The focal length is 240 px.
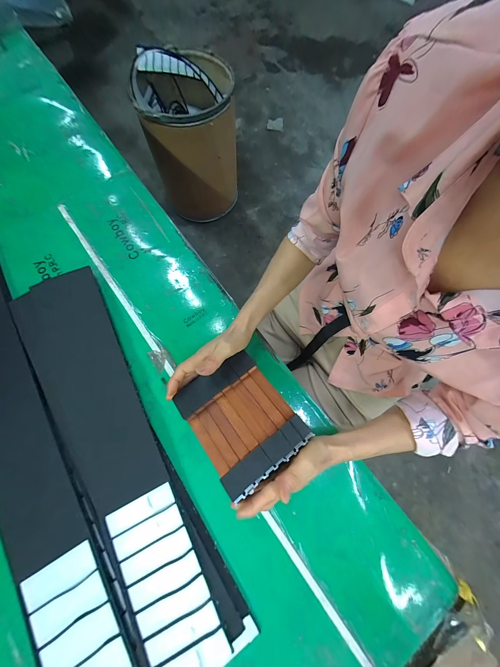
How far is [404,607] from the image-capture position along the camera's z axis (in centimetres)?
30.7

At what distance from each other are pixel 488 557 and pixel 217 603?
1207 millimetres

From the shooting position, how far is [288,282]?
37.6 cm

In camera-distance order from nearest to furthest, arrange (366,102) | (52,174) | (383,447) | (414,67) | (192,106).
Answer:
(414,67) → (366,102) → (383,447) → (52,174) → (192,106)

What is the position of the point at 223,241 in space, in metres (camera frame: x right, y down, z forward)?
(-0.137, -0.470, 1.207)

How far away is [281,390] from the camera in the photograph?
0.389 m

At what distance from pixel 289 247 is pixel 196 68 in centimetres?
98.8

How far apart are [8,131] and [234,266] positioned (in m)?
0.823

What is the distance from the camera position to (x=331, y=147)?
5.015ft

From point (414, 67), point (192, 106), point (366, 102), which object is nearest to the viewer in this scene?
point (414, 67)

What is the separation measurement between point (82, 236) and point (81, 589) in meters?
0.532

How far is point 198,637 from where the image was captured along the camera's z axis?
278 mm

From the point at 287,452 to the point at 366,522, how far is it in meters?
0.183

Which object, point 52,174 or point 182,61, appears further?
point 182,61

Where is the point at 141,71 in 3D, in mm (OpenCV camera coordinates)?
(-394, -954, 856)

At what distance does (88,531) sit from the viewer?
12.14 inches

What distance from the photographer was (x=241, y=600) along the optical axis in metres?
0.302

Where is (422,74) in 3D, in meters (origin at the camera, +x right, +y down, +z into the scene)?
(0.113, -0.171, 0.155)

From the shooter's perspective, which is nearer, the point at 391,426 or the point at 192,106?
the point at 391,426

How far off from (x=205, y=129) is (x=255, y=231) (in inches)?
18.69

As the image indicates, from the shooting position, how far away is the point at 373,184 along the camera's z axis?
0.195 m

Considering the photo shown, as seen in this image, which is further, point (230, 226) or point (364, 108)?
point (230, 226)

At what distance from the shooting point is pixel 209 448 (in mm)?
306
